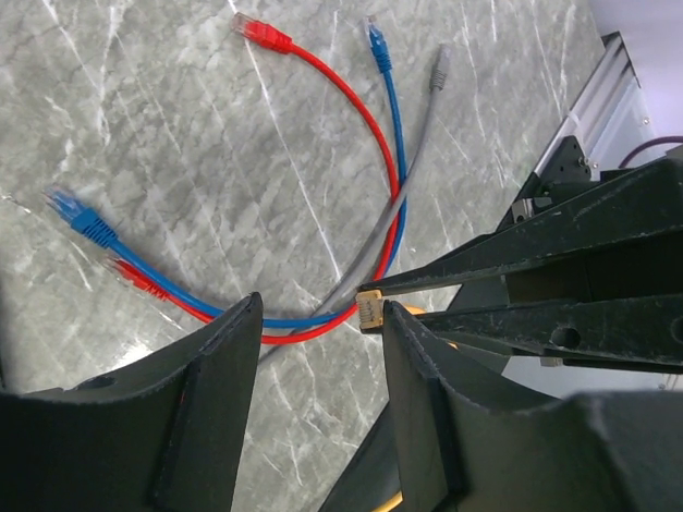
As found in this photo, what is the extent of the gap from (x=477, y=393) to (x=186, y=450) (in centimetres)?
5.4

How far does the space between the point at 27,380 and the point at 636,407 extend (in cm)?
29.0

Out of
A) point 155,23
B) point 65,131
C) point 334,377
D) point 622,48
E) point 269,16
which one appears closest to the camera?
point 65,131

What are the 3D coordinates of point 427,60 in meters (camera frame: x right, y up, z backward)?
(0.078, 0.178, -0.388)

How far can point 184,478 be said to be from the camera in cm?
7.7

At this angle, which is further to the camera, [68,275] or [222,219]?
[222,219]

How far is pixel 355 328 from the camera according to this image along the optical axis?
1.179ft

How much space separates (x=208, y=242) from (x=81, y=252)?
0.247ft

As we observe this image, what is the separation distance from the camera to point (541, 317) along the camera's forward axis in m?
0.149

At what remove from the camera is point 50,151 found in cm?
23.5

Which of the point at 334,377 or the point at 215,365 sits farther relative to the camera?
the point at 334,377

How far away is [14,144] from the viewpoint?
0.743 feet

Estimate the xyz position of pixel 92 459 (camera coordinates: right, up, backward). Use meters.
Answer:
(-0.032, -0.026, -0.054)

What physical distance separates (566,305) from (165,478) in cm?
13.2

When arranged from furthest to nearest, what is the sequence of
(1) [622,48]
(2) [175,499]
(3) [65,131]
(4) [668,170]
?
(1) [622,48]
(3) [65,131]
(4) [668,170]
(2) [175,499]

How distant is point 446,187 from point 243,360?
331mm

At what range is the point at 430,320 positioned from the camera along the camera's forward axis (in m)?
0.169

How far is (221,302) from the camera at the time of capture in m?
0.295

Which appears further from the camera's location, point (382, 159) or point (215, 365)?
point (382, 159)

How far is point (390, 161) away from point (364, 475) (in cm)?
27.2

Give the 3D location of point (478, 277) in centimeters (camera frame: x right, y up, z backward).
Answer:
(5.3, -0.8, -16.5)

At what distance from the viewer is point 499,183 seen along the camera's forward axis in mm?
454

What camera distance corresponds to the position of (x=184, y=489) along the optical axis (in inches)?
3.07
